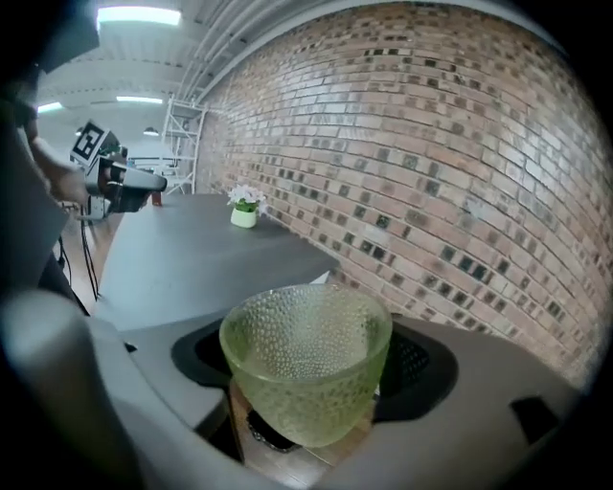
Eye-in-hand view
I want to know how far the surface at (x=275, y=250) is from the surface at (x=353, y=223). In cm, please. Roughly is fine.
34 cm
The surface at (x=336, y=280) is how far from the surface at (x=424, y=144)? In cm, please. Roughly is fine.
66 cm
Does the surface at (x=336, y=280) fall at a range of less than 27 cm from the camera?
Nope
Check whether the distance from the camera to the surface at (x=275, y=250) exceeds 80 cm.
Nope
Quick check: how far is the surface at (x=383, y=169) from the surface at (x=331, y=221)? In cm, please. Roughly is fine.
30 cm
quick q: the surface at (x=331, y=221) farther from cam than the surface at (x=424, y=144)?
Yep
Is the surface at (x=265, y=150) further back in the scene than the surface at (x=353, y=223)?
Yep
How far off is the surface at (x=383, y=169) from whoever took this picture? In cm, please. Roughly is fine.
47 cm
